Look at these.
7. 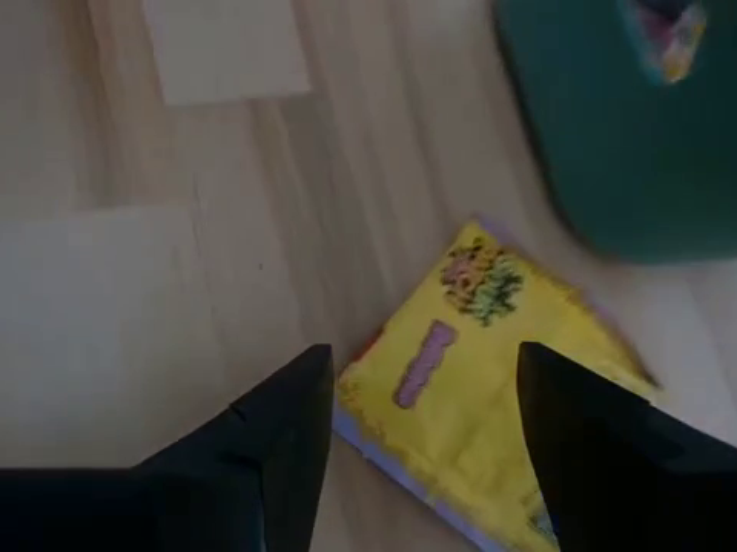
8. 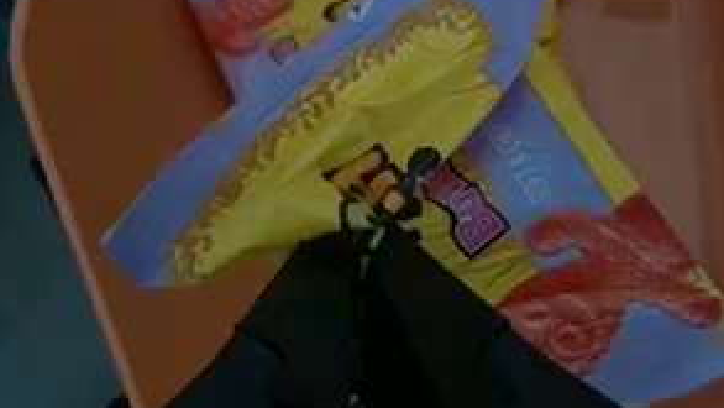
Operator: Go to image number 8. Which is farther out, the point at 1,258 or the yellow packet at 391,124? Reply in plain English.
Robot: Measured from the camera, the farther of the point at 1,258 and the yellow packet at 391,124 is the point at 1,258.
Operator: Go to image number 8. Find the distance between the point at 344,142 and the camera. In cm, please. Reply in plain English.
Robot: From where the picture was taken, the point at 344,142 is about 10 centimetres away.
